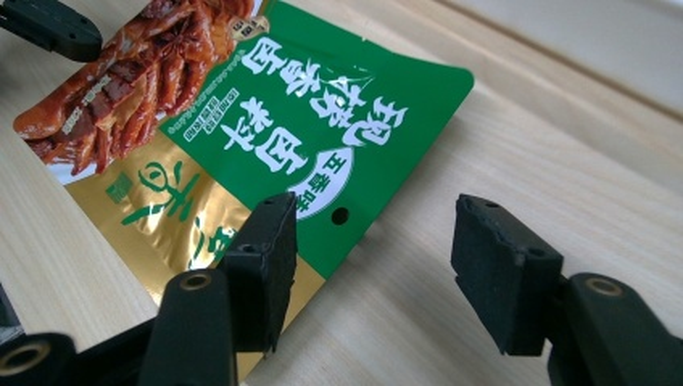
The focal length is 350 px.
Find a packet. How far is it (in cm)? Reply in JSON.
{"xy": [316, 116], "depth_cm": 17.1}
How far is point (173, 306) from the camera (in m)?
0.060
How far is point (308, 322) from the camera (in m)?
0.146
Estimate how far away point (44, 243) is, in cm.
19.2
